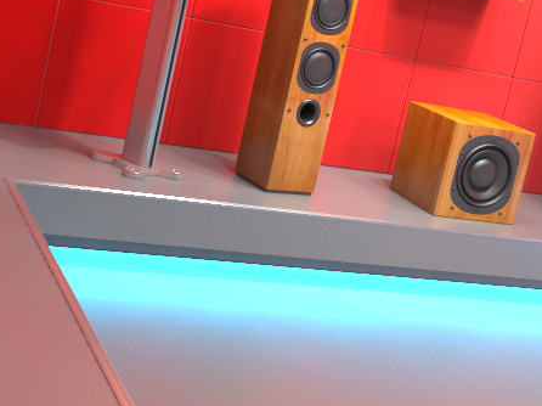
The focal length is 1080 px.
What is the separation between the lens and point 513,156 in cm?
404

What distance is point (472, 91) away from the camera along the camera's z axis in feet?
15.1

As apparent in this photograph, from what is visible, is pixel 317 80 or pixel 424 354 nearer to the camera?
pixel 424 354

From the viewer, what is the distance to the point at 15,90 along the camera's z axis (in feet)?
12.8

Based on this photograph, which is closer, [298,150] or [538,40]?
[298,150]

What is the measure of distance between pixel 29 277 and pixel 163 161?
148 centimetres

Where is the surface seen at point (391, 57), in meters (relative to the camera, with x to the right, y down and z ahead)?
(0.50, -0.60, 4.42)

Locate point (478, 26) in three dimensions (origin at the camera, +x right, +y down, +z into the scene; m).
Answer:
(0.88, -0.75, 4.53)

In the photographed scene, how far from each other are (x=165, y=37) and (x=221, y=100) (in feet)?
2.33

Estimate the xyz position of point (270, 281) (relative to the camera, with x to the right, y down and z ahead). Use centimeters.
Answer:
(0, 26, 364)

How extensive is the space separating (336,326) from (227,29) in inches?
53.1

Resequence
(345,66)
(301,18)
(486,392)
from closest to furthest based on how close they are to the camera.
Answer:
(486,392) → (301,18) → (345,66)

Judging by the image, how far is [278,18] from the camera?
147 inches

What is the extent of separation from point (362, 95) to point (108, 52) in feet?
3.55

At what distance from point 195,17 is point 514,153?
131 cm

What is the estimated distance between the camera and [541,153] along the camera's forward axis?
4.84m

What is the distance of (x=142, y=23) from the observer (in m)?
3.99

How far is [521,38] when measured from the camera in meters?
4.63

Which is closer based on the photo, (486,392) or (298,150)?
(486,392)

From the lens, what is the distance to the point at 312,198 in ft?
12.5

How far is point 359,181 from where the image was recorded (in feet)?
14.1

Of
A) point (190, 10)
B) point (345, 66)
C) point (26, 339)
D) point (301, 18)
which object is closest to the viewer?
point (26, 339)

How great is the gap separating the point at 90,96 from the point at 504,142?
5.09ft
